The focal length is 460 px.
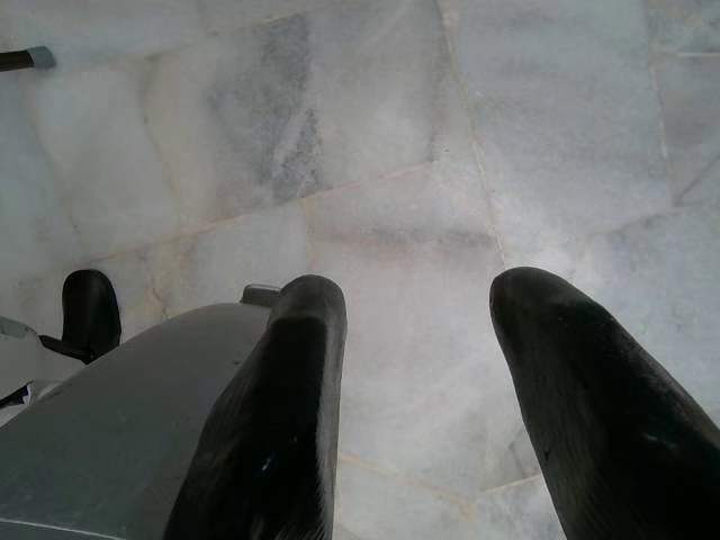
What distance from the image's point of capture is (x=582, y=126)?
60.5 cm

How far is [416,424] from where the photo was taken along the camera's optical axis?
622 mm

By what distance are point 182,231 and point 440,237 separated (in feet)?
1.14

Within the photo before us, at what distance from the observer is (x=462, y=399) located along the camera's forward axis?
619 millimetres

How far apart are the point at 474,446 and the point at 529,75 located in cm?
50.4

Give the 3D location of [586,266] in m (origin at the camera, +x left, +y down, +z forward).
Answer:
(-0.307, 0.000, 0.612)

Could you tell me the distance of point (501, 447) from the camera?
2.027 feet

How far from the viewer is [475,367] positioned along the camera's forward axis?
0.62 meters

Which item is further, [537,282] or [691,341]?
[691,341]

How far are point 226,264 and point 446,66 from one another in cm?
39.5

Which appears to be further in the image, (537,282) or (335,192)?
(335,192)

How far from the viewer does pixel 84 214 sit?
61.5cm

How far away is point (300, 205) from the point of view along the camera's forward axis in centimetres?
61.3

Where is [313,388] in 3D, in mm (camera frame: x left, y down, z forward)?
(6, 17, 62)

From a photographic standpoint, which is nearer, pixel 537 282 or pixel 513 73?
pixel 537 282

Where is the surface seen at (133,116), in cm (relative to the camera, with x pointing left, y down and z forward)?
(30.2, -20.0, 60.5)

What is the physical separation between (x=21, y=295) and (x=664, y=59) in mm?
924

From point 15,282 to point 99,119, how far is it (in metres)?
0.25

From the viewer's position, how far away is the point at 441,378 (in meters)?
0.62

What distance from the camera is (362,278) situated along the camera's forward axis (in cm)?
61.7

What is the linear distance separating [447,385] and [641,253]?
0.32 m
